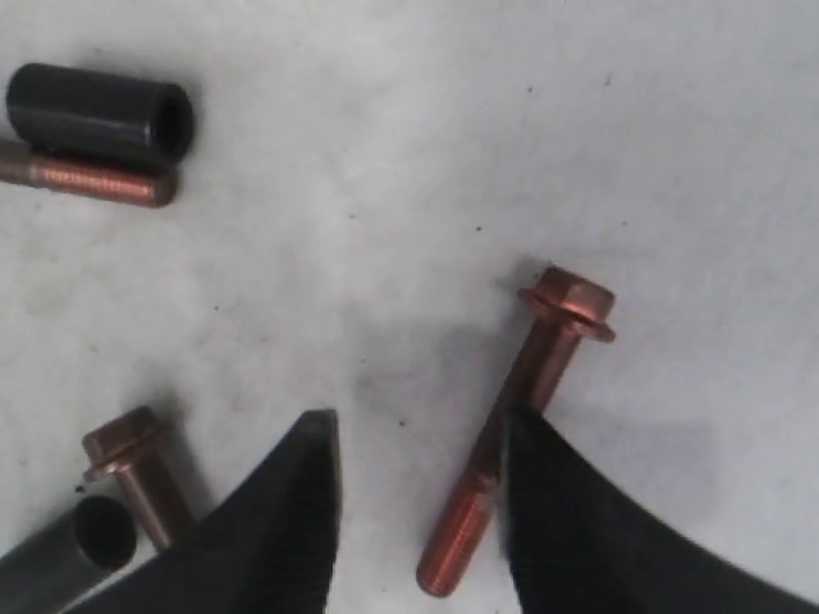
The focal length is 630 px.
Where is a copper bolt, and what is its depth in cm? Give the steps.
Position in the image: (120, 448)
Edge pixels: (116, 420), (153, 544)
Apparent span = √((153 - 116)² + (544 - 420)²) = 129 px
Physical span ≈ 2.8 cm
Distance from the camera = focal length · physical span / apparent span = 630 · 2.8 / 129 = 13.7 cm
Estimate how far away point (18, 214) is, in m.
0.16
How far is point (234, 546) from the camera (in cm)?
7.4
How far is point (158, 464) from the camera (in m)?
0.14
